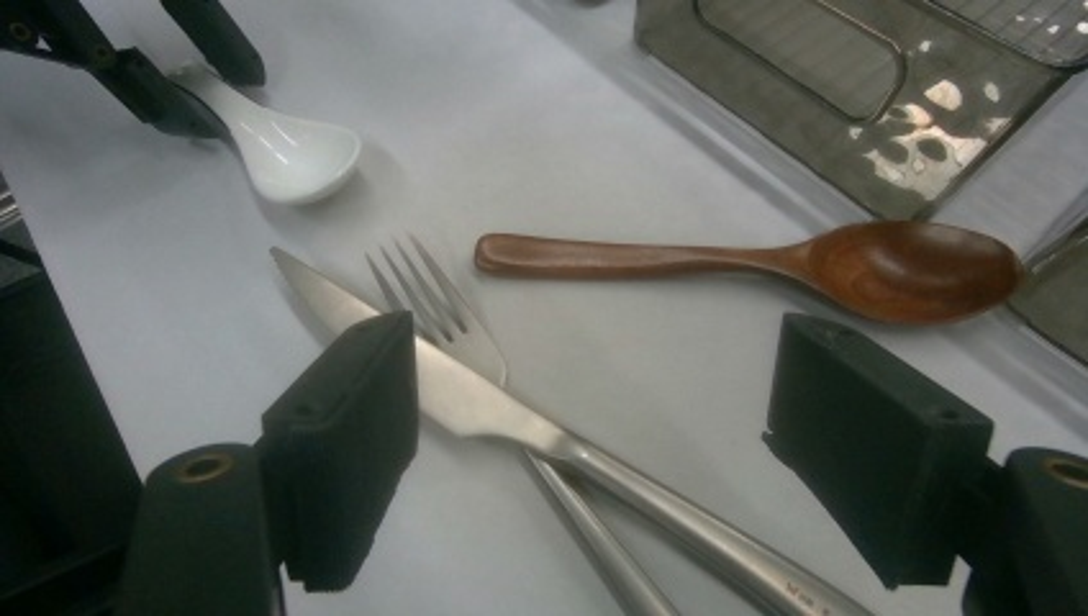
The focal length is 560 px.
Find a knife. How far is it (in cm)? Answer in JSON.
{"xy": [470, 406], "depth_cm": 17.5}
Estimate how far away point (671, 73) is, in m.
0.252
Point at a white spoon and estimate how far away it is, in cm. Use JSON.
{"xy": [301, 152], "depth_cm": 23.1}
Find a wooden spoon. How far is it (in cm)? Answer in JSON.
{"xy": [909, 273], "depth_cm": 18.4}
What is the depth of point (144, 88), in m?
0.214
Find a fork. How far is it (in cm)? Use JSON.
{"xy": [447, 324], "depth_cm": 19.8}
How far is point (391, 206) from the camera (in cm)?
22.5
